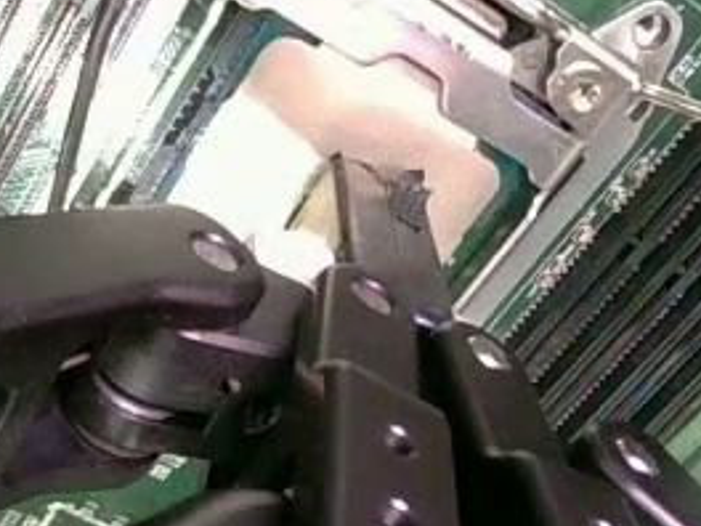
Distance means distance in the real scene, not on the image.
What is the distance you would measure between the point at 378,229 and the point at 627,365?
69 millimetres

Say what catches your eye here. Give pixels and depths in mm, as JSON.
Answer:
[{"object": "cpu", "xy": [258, 118], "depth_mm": 156}]

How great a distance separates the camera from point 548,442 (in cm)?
11.3

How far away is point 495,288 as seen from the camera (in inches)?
7.09

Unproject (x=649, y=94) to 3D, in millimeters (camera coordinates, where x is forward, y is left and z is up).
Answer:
(160, -44, 25)

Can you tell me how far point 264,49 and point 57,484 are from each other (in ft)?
0.244

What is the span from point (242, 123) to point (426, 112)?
0.090 feet

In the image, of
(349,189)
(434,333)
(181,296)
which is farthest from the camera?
(349,189)

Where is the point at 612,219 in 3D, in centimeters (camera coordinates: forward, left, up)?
(17.7, -4.3, 0.7)

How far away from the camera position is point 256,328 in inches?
4.53

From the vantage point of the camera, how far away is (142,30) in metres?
0.155

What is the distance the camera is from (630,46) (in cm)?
16.2

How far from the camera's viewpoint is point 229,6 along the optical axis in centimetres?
15.2

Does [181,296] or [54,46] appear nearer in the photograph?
[181,296]

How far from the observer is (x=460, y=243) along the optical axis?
6.85 inches

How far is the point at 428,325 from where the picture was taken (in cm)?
12.7

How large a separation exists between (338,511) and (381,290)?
0.158 feet

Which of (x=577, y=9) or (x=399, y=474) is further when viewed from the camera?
(x=577, y=9)
